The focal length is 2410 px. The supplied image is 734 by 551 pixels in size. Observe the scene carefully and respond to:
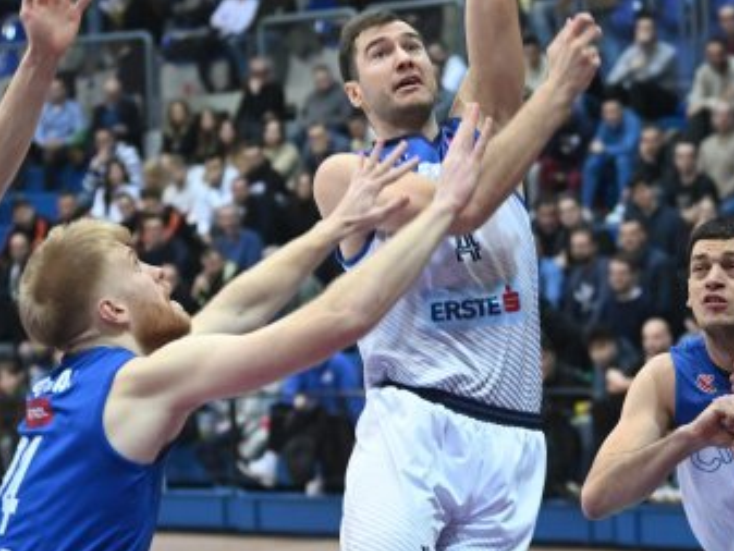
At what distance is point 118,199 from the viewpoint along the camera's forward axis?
736 inches

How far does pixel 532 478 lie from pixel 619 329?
8.87 m

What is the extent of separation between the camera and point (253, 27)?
784 inches

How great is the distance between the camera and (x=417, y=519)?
6.01m

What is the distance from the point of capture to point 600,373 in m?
14.9

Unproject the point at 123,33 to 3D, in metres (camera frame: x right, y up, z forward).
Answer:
(-2.12, 2.10, 20.97)

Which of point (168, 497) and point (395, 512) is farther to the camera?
point (168, 497)

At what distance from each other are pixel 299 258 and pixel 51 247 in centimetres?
53

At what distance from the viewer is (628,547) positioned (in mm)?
15566

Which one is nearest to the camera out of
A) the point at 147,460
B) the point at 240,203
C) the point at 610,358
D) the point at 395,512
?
the point at 147,460

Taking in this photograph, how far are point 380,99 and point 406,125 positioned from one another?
0.33ft

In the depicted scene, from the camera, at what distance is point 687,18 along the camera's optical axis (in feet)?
56.2

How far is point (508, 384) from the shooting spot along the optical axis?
20.4ft

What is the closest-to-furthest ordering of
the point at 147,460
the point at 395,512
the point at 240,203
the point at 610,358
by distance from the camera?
the point at 147,460 < the point at 395,512 < the point at 610,358 < the point at 240,203

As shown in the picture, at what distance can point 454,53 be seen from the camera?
59.6 feet

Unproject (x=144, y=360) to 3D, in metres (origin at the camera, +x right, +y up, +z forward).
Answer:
(-0.46, -0.17, 4.98)

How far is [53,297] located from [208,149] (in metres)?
13.9

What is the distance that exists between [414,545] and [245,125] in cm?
1320

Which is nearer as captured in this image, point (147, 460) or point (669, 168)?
point (147, 460)

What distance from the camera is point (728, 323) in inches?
242

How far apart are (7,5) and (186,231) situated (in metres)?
7.55

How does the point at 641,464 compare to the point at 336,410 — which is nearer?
the point at 641,464

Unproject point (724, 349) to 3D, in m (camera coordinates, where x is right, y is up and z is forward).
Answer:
(0.92, -0.19, 6.24)
